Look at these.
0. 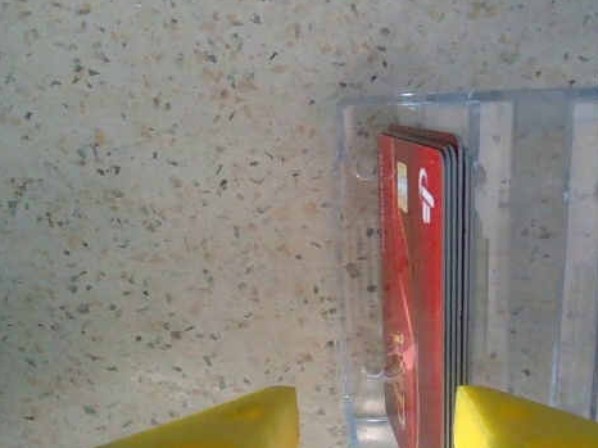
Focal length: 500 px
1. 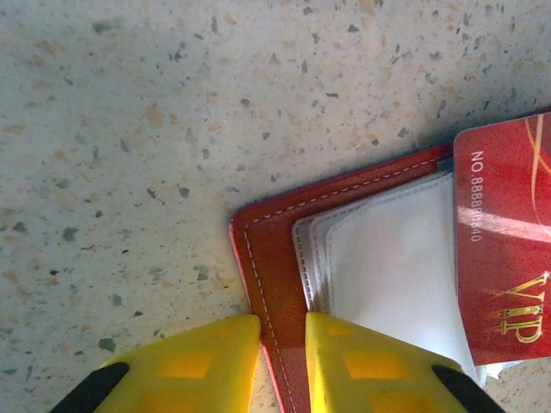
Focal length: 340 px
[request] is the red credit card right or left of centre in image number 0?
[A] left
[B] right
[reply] B
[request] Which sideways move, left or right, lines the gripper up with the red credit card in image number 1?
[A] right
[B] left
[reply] A
